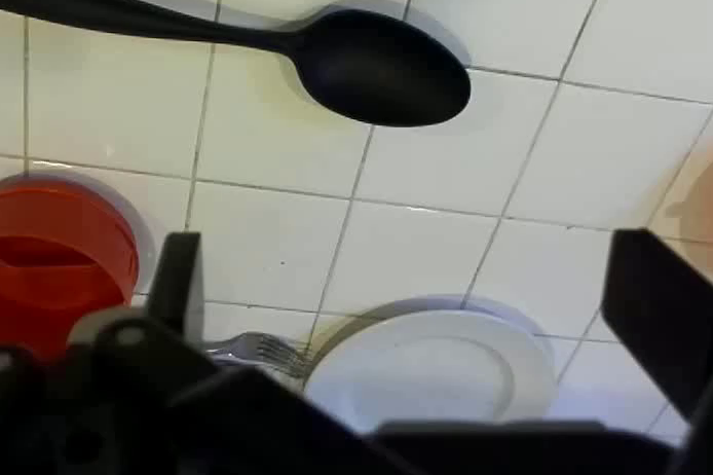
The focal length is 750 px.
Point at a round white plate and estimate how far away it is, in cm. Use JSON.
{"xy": [433, 370], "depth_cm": 61.7}
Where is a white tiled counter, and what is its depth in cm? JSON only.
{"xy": [109, 99], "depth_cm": 47.7}
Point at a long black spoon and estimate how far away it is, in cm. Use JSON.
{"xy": [139, 20], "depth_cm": 41.2}
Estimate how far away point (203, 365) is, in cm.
10.8
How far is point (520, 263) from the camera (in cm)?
56.7
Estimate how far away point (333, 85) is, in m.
0.454
